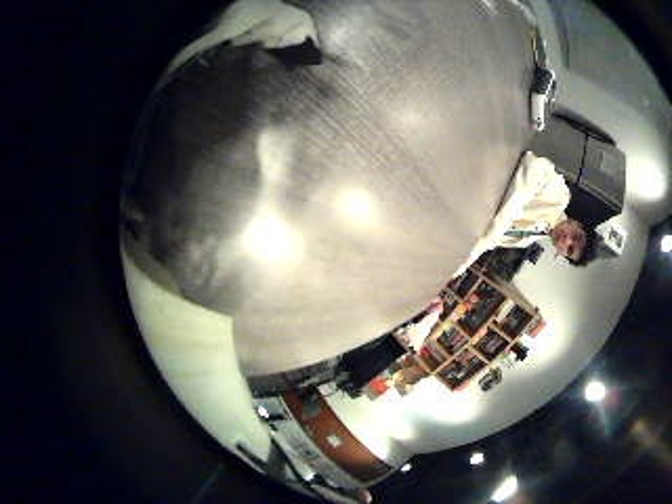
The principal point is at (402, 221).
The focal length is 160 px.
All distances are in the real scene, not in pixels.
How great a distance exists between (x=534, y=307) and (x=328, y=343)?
2115 mm

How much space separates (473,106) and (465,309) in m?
2.00

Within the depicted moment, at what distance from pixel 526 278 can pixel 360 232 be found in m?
2.20

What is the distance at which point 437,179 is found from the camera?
0.17 m

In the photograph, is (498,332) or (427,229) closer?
(427,229)

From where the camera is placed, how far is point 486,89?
0.14 meters

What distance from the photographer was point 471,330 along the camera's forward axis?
160.5cm

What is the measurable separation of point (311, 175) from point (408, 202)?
3.61 inches

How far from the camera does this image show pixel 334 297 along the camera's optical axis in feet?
0.49

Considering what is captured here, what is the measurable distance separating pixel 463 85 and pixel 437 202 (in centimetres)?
13.3

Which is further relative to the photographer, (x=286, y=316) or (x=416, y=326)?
(x=416, y=326)

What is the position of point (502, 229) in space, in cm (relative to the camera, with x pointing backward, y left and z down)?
(-47.5, -33.6, 2.7)

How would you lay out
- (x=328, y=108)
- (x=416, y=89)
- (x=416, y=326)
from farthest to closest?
(x=416, y=326), (x=416, y=89), (x=328, y=108)

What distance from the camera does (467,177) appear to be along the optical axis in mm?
210

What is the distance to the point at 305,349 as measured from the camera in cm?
15.9

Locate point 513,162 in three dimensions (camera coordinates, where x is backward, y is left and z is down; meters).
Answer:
(-0.358, -0.300, -0.161)

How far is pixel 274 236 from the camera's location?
8.1 centimetres

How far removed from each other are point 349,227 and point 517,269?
1896mm

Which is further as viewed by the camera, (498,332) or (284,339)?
(498,332)

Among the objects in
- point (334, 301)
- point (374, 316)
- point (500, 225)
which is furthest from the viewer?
point (500, 225)

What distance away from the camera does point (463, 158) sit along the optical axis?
0.587ft

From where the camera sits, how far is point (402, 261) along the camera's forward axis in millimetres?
201

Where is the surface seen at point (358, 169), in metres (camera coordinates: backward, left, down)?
(-0.100, 0.030, -0.035)
